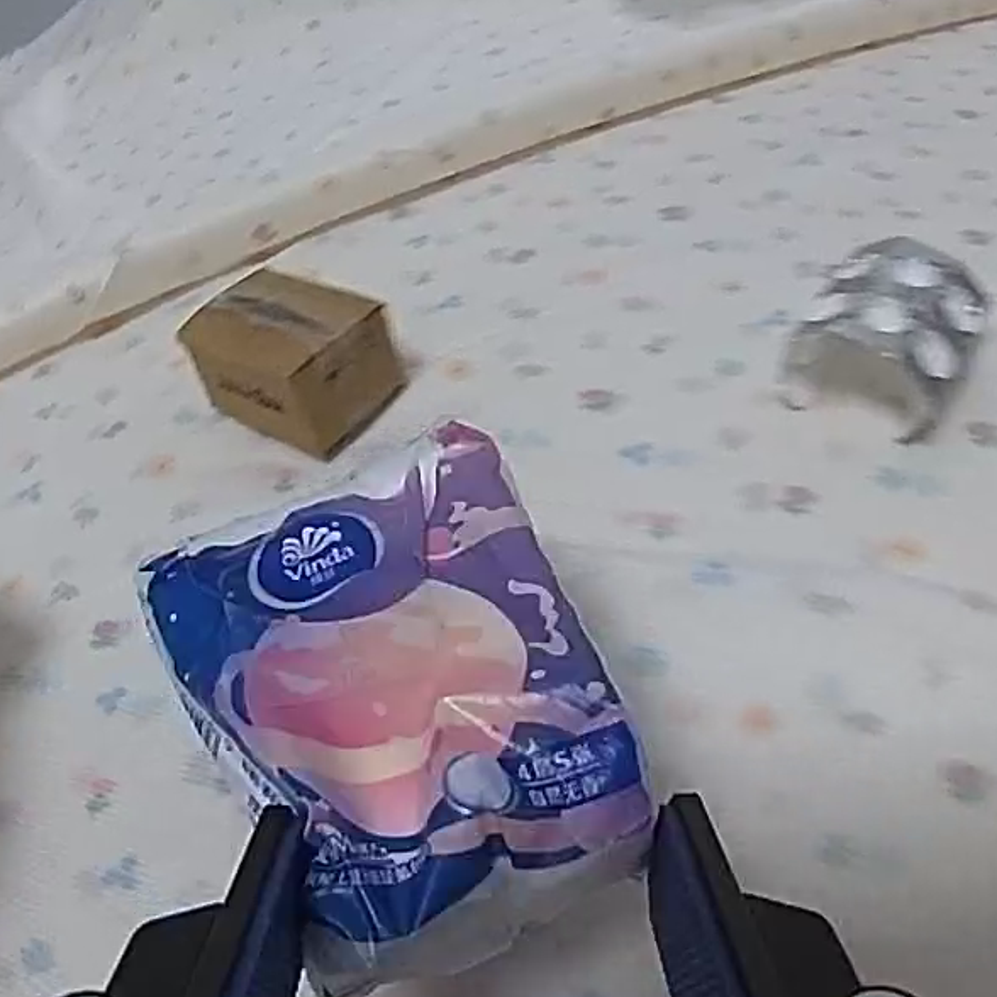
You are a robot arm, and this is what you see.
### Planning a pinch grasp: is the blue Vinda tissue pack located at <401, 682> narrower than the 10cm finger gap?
Yep

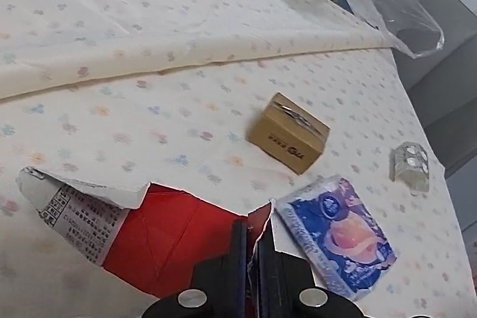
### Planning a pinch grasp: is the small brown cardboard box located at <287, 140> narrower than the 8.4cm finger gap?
Yep

